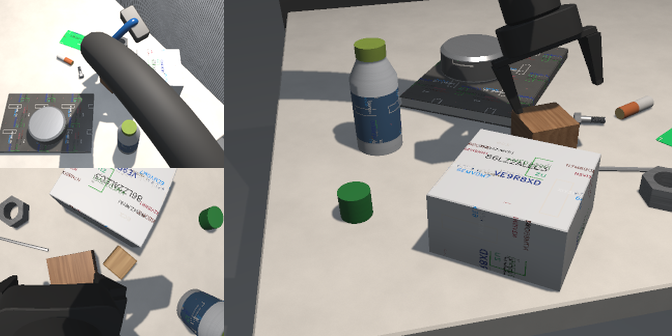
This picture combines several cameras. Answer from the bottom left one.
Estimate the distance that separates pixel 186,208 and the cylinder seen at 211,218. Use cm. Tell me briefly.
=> About 3.9 cm, straight-line.
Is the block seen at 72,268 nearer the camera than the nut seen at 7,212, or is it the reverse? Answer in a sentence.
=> The block is nearer the lens.
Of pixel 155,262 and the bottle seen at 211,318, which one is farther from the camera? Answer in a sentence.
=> My answer is pixel 155,262.
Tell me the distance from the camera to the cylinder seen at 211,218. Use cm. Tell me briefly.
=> Estimated at 20.3 cm.
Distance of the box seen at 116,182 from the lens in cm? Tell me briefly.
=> Roughly 16.3 cm.
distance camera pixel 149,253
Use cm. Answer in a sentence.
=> It's about 22.6 cm away.
